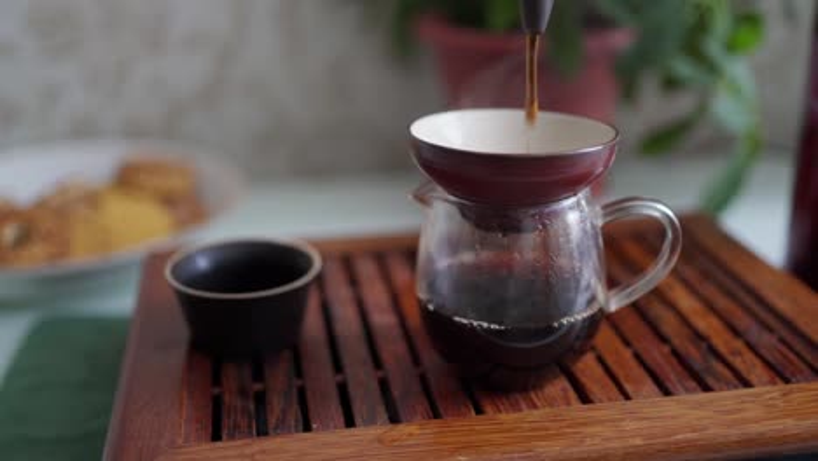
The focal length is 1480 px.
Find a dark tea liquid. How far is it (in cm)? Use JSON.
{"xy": [499, 339], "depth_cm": 62.0}
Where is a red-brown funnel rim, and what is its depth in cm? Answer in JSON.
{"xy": [512, 133], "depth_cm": 65.6}
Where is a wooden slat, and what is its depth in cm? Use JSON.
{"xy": [353, 346], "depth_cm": 68.0}
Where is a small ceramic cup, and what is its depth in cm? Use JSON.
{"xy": [243, 294], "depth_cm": 65.8}
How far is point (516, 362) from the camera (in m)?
0.623
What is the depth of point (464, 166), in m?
0.594
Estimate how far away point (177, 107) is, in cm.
101.6
